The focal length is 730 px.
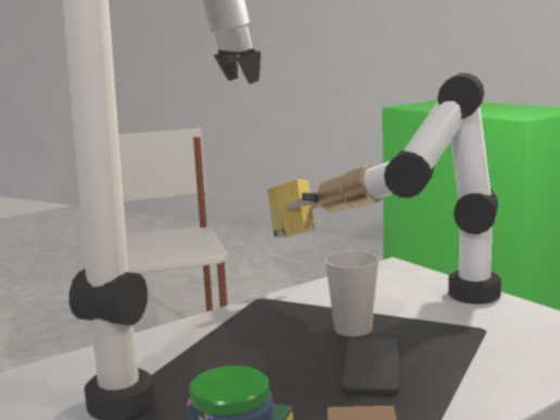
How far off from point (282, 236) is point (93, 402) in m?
0.518

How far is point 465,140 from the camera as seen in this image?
3.765 feet

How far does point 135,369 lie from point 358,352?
12.21 inches

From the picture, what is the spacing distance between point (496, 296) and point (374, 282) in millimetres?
246

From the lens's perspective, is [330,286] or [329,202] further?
[329,202]

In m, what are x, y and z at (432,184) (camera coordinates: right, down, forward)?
(0.473, -0.078, 2.248)

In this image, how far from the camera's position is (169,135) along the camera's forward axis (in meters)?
2.781

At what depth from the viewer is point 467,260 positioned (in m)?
1.196

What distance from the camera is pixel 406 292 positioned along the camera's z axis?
1258 mm

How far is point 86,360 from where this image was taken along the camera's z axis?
1.056 metres

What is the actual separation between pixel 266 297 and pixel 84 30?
2.015 feet

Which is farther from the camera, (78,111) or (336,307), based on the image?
(336,307)

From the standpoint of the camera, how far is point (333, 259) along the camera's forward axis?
44.06 inches

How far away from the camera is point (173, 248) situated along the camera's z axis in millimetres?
2633

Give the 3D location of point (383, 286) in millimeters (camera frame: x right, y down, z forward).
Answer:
(185, 136, 1294)

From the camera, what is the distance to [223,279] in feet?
8.361

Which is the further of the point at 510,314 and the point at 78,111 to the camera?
the point at 510,314
